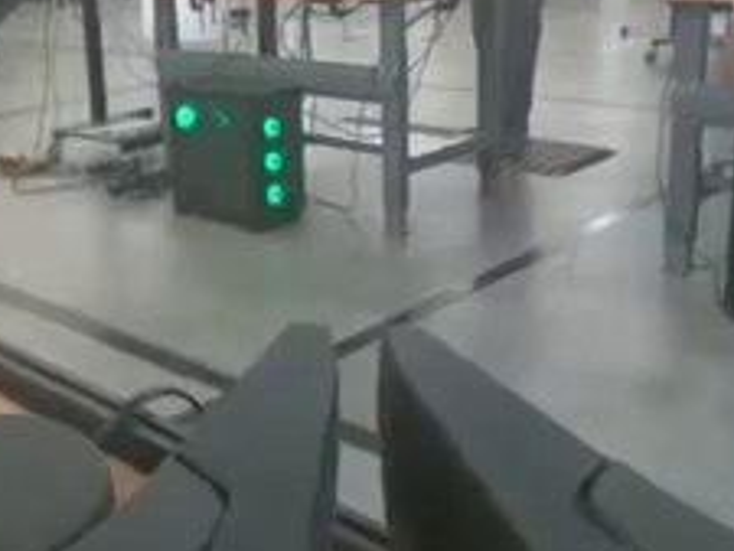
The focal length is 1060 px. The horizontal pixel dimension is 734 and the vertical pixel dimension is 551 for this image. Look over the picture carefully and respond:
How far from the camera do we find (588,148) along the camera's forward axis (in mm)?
4589

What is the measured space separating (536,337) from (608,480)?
9.142 feet

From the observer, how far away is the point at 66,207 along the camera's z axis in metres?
4.058

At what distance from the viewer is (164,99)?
12.455ft

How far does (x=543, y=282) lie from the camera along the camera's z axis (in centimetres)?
320.8

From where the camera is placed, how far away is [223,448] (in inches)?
3.01

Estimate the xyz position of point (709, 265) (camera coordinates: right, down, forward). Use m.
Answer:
(1.031, -0.036, 3.325)

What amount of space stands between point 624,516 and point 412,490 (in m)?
0.028

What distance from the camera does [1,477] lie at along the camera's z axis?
448 millimetres

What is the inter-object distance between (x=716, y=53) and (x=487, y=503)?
11.925 ft

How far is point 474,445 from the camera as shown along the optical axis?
0.266 feet

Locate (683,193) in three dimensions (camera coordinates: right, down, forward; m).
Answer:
(0.940, -0.251, 3.262)

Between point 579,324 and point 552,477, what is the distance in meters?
2.895

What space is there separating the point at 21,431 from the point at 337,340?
232.9cm

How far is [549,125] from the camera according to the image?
484.3cm

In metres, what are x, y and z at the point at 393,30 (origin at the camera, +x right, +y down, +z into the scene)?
(0.080, -0.814, 3.480)

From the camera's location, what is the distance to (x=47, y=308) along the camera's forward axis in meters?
3.069

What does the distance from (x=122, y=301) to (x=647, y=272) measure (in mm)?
1584
